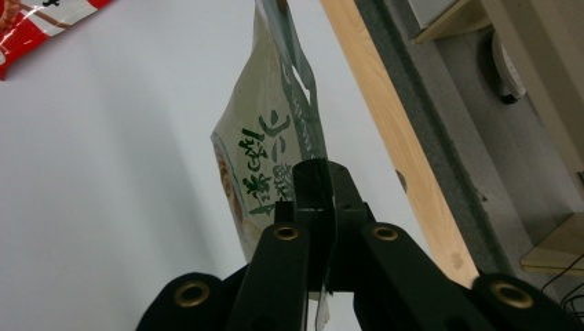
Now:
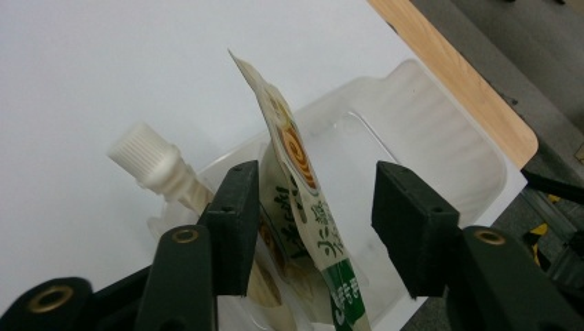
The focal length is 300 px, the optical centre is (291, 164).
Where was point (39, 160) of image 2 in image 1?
[67, 288]
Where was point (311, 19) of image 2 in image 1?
hidden
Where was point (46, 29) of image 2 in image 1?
[101, 144]
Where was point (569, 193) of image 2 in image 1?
hidden
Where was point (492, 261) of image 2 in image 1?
on the gripper
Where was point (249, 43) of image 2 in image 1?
hidden
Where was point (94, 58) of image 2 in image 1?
[138, 182]
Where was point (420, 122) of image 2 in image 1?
hidden
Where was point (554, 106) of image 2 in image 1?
[515, 211]
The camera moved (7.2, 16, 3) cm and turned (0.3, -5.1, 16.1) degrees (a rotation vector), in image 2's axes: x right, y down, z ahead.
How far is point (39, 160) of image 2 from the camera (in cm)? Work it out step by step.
In image 1: (67, 288)
Lens distortion: small
Without the rotation = (67, 288) rotated by (-0.3, 5.1, -16.1) degrees = (145, 334)
Parallax in y = 334 - 160 = 174 px
Pixels from centre = 334 - 164 = 170 px
Depth = (focal length × move down - pixels from centre × move ahead) / parallax = (300 × 16 - 170 × 3) / 174 = (4800 - 510) / 174 = 4290 / 174 = 24.7 cm
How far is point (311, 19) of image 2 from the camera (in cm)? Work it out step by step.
In image 1: hidden, so can't triangulate
Depth by eye ≈ 35.6 cm
